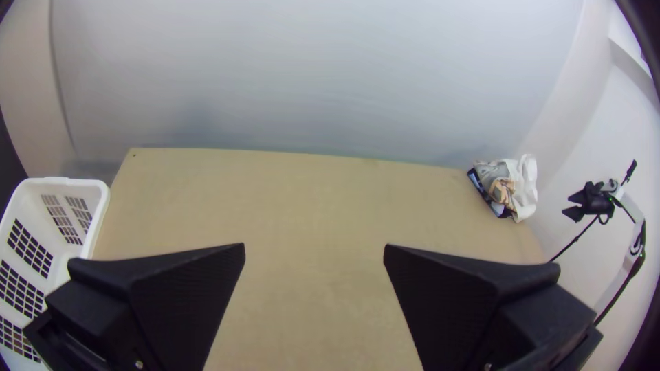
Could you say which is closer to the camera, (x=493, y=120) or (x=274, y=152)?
(x=274, y=152)

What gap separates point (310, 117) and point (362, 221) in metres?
0.328

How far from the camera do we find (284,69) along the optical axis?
0.512 metres

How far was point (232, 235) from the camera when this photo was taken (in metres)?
0.364

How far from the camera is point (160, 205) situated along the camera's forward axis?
14.33 inches

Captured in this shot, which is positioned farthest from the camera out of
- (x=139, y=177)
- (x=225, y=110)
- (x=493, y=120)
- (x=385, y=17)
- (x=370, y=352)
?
(x=493, y=120)

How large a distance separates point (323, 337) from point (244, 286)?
0.439 feet

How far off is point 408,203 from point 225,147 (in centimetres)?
51.0

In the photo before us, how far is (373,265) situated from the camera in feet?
1.253

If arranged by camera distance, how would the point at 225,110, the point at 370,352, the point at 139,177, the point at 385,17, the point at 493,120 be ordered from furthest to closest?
the point at 493,120 > the point at 225,110 > the point at 385,17 > the point at 139,177 > the point at 370,352

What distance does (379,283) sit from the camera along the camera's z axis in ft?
1.181

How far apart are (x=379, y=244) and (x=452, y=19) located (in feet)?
1.997

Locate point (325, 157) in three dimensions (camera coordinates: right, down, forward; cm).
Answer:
(2.9, -7.7, 55.8)

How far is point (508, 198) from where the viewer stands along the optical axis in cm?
52.6

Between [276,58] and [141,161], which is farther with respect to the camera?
[276,58]

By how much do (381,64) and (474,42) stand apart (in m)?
0.323

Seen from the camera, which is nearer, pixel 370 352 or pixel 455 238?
pixel 370 352

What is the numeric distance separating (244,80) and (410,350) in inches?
25.40

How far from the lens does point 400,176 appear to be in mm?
574

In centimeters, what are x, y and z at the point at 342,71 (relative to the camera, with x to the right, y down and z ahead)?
(7.3, -29.6, 53.5)

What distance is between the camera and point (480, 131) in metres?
0.736

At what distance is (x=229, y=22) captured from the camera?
1.323ft

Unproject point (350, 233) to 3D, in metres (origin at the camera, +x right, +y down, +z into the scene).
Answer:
(0.067, 0.079, 0.419)
